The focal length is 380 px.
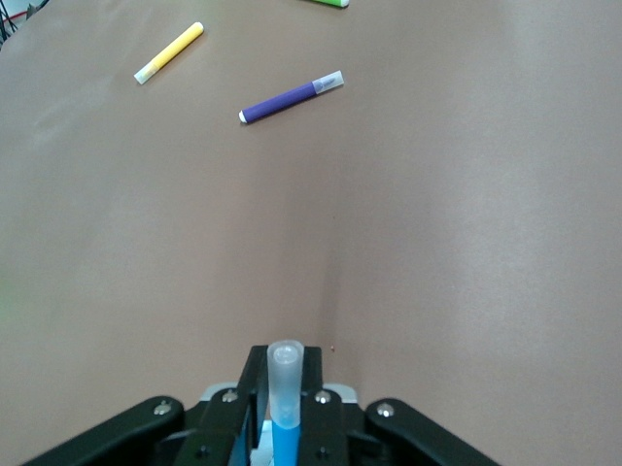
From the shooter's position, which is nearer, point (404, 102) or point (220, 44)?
point (404, 102)

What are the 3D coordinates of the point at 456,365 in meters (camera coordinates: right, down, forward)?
(0.107, 0.098, 0.279)

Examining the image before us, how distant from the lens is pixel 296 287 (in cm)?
34.4

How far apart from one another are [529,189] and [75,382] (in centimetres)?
46.1

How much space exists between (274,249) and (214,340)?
10.1 centimetres

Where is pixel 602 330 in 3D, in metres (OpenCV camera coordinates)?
(0.204, 0.068, 0.263)

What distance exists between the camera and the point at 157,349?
0.356 meters

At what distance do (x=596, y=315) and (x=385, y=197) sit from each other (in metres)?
0.188

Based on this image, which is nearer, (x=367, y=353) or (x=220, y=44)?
(x=367, y=353)

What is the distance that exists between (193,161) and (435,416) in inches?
14.64

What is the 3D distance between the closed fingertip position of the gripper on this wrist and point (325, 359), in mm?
152

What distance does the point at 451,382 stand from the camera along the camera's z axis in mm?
275

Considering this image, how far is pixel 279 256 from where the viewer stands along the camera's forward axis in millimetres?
364

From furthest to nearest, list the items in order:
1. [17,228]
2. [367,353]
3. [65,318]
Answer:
[17,228], [65,318], [367,353]

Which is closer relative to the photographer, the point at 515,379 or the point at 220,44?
the point at 515,379

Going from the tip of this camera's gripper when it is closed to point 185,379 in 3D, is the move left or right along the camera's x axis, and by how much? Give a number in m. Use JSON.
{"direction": "left", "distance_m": 0.104}

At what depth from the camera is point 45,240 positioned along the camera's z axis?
470 millimetres

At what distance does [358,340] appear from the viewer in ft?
1.010

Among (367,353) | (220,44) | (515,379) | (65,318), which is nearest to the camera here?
(515,379)

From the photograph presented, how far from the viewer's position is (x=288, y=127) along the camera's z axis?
0.437 m

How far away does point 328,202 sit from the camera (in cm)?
37.6

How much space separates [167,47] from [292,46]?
207 mm

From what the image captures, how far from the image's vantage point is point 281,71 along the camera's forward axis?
487 mm

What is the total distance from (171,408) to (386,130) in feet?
1.142

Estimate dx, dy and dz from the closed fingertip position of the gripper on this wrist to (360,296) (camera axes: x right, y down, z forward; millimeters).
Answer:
(51, -6, 160)

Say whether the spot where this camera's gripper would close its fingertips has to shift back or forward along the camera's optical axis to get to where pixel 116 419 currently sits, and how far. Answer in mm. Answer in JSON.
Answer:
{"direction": "back", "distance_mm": 59}

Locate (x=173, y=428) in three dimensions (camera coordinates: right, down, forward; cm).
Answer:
(-4.0, 5.5, 10.6)
